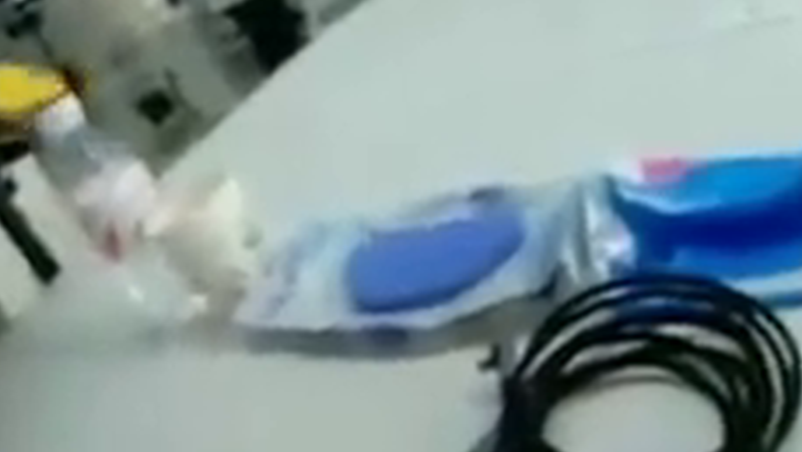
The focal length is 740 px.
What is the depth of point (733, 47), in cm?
44.9
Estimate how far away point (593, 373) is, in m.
0.278
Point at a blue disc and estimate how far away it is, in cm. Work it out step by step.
Location: (422, 268)
Endpoints: (344, 284), (524, 238)
Size in the image = √((524 − 344)² + (284 − 238)²) = 186 px
Real size ≈ 10.5 cm
Depth = focal length × real size / size in the image = 740 × 10.5 / 186 = 41.8 cm
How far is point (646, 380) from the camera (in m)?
0.270
